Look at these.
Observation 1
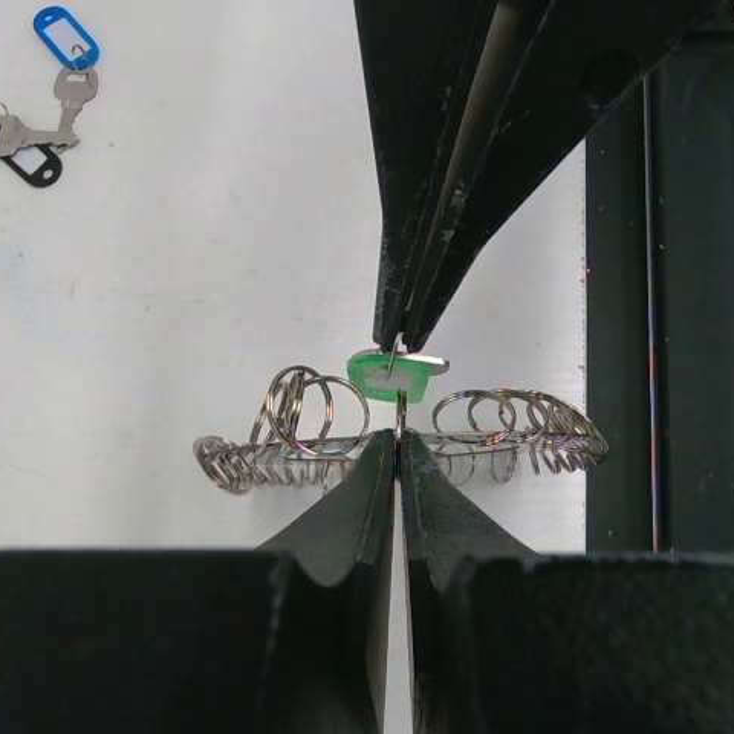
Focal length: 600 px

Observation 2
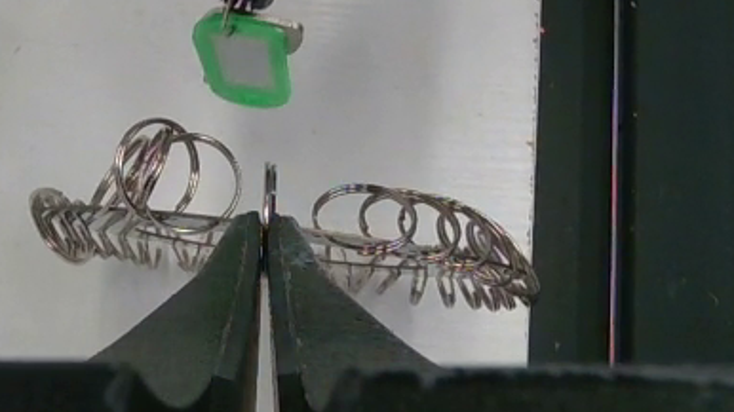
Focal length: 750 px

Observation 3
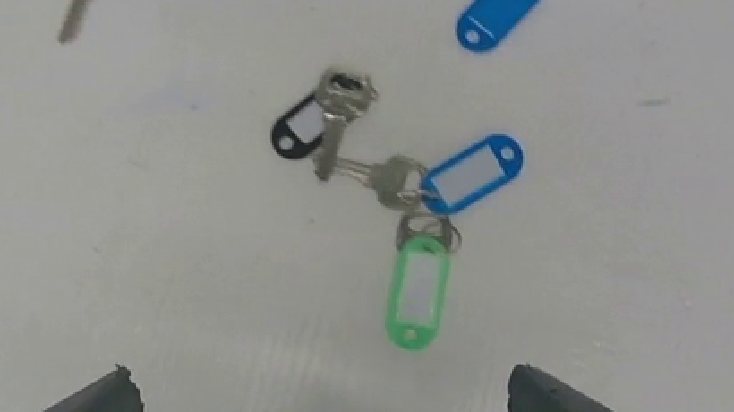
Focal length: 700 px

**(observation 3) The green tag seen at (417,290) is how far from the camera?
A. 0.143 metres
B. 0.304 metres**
B. 0.304 metres

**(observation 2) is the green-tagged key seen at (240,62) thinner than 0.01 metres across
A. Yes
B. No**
B. No

